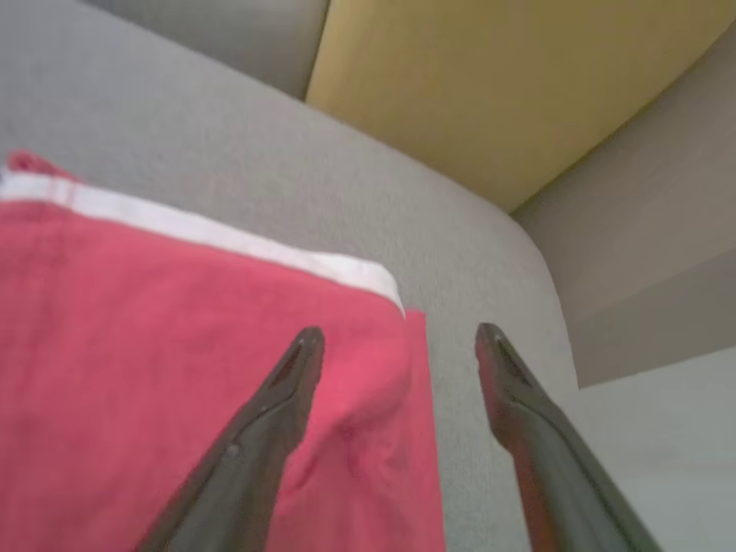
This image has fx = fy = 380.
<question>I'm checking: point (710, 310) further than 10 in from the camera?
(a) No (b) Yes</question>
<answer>b</answer>
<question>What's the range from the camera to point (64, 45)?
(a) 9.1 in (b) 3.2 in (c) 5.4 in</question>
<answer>a</answer>
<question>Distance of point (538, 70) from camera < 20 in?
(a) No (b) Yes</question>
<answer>b</answer>
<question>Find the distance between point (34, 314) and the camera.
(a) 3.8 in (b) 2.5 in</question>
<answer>a</answer>
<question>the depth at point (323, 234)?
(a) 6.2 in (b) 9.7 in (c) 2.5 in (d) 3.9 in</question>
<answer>b</answer>
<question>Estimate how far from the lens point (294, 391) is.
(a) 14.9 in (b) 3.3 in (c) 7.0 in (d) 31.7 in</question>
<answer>b</answer>
